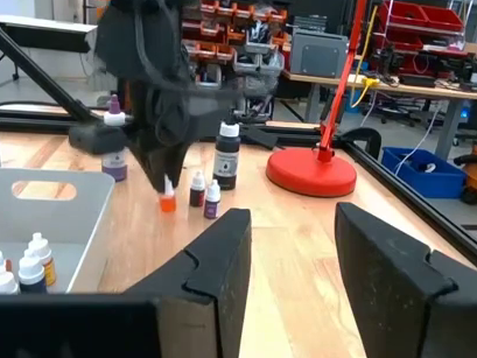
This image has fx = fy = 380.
gripper lateral delta to the small orange bottle at (168, 206): 11.8 cm left
the black-labelled bottle at (228, 139) fingertip range: 41.8 cm
